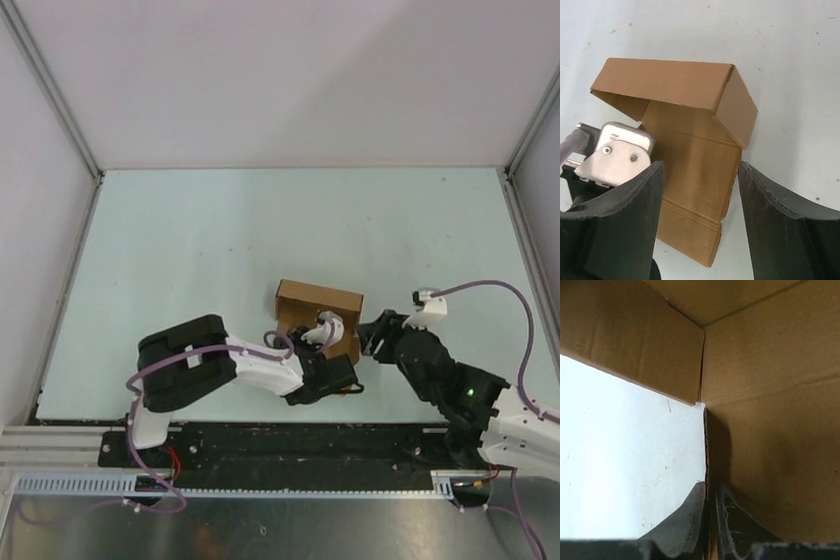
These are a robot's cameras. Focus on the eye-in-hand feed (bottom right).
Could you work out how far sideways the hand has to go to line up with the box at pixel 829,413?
2 in to the right
